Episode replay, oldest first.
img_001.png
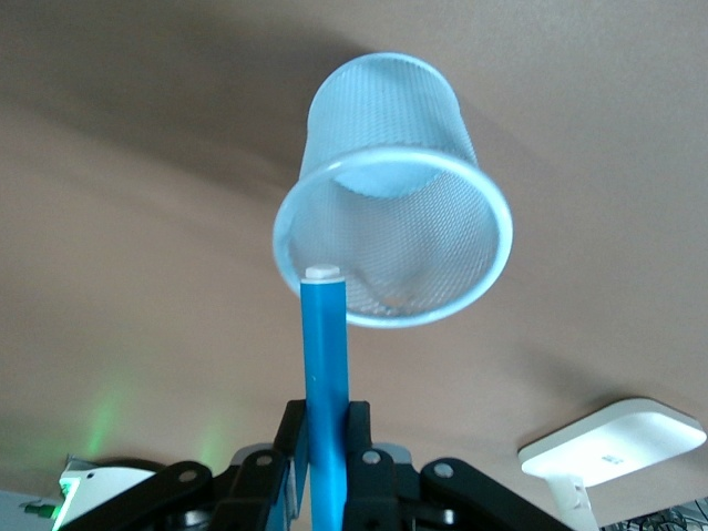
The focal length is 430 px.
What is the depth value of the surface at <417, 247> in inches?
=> roughly 8.4 inches
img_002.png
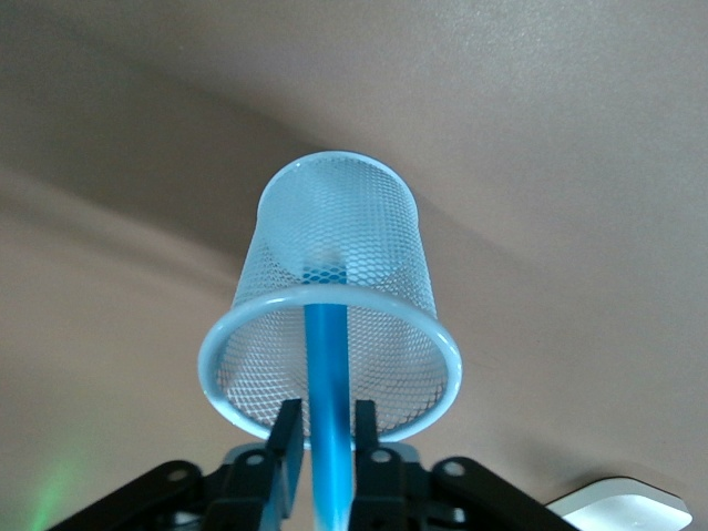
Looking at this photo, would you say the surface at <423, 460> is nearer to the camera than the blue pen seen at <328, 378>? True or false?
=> false
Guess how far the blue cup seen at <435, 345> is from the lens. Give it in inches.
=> roughly 5.3 inches
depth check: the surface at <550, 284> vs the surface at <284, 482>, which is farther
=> the surface at <550, 284>
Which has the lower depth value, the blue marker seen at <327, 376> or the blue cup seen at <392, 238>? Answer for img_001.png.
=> the blue marker
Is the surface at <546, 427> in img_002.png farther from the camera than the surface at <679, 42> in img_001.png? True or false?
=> true
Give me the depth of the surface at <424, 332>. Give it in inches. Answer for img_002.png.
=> roughly 5.1 inches
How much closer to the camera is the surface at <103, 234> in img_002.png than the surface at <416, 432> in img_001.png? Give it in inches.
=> 9.6 inches
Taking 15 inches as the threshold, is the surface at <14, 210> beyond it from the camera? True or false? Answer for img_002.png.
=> false
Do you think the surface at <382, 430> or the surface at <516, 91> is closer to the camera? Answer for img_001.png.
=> the surface at <516, 91>
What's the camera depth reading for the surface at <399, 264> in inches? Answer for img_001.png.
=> roughly 8.3 inches
